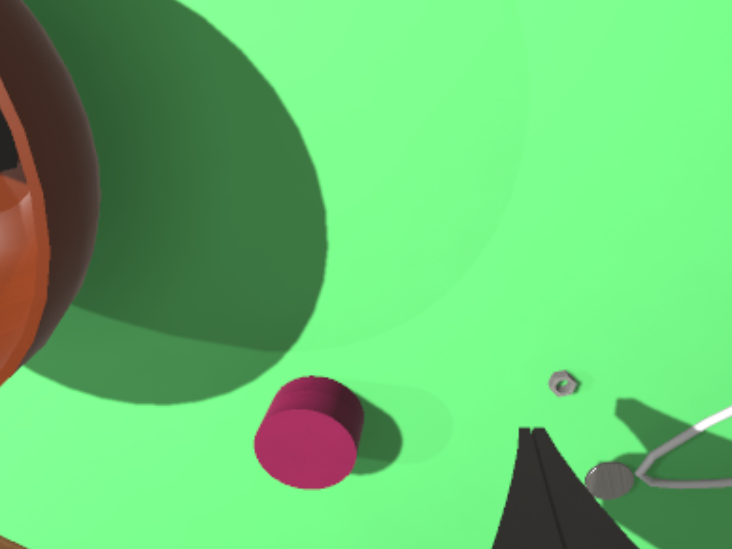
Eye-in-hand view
Prompt: What distance separates the coin at (610, 480) from the camera (cm)? Leave out the unit.
Response: 21.8

Prompt: What distance separates the cylinder at (310, 432) from the camera (cm)? Leave out the unit.
Response: 20.3

Prompt: What distance separates the nut at (563, 389) from the camera (cm)? Leave out the unit.
Response: 20.3

Prompt: What distance separates point (33, 83) from the camera (cm)? Leave out the unit.
Response: 12.9

Prompt: What distance separates point (500, 242) from the camera (cm)? Leave out the unit.
Response: 18.7

Prompt: What distance separates point (89, 517) from the camera (cm)? Leave out the unit.
Response: 27.2

